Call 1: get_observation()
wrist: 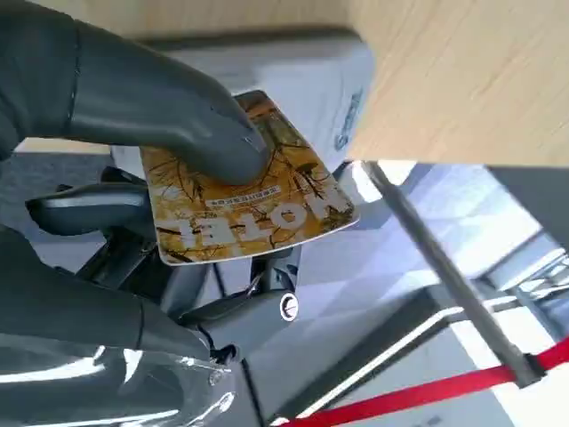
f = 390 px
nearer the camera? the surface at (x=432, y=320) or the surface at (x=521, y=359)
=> the surface at (x=521, y=359)
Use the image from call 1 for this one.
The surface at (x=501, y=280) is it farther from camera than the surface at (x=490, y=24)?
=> yes
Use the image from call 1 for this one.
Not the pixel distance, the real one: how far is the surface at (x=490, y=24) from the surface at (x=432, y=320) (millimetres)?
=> approx. 2970 mm
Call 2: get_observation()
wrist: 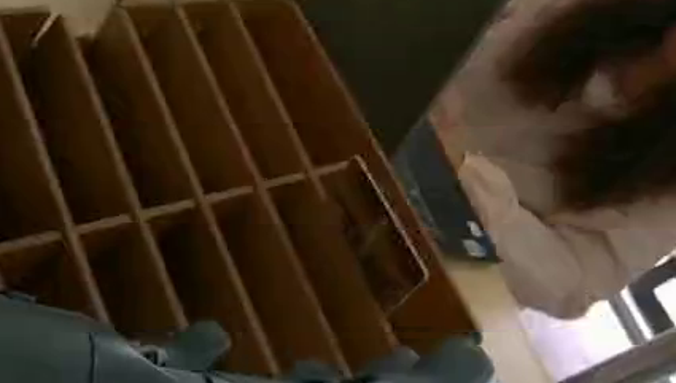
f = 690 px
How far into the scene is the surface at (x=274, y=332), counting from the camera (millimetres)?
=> approx. 270 mm
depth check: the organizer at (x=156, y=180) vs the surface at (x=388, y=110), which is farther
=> the surface at (x=388, y=110)
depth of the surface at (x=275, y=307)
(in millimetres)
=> approx. 269 mm
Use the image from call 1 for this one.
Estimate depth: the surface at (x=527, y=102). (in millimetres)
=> approx. 302 mm
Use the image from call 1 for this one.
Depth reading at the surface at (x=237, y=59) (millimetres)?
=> approx. 180 mm
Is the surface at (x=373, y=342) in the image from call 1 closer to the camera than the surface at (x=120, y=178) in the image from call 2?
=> no
